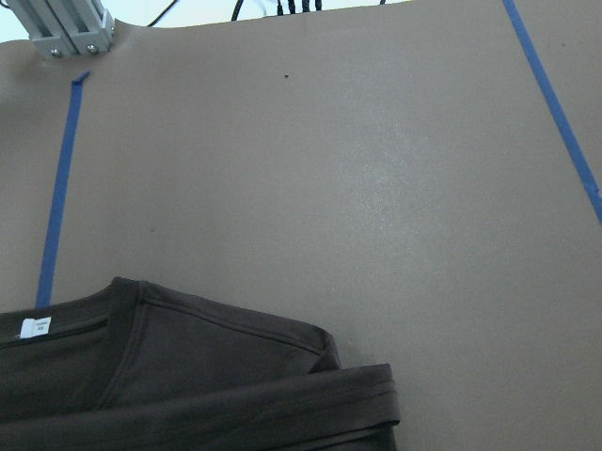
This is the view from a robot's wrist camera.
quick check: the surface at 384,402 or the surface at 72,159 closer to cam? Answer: The surface at 384,402.
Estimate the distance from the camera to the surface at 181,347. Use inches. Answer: 11.1 in.
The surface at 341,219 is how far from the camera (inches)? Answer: 12.6 in.
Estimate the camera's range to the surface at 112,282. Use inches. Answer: 11.9 in.
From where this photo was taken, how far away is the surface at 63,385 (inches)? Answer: 10.7 in.
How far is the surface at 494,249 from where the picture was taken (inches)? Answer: 12.0 in.
